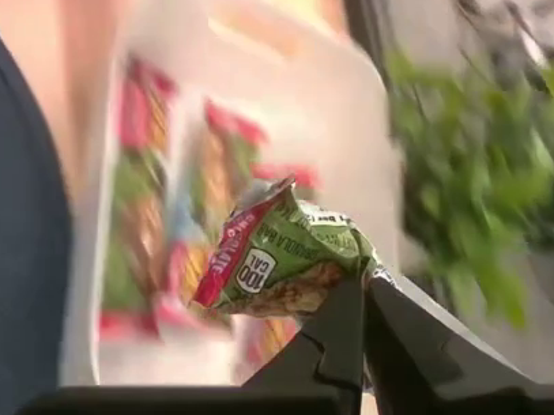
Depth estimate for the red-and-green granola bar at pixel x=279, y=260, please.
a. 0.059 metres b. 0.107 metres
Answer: b
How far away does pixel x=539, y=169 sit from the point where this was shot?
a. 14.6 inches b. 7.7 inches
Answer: b
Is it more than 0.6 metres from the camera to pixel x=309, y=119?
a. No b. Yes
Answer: a
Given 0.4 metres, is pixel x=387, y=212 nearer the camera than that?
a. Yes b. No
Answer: a
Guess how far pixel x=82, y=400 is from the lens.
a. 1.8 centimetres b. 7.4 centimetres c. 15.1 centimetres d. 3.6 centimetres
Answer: d
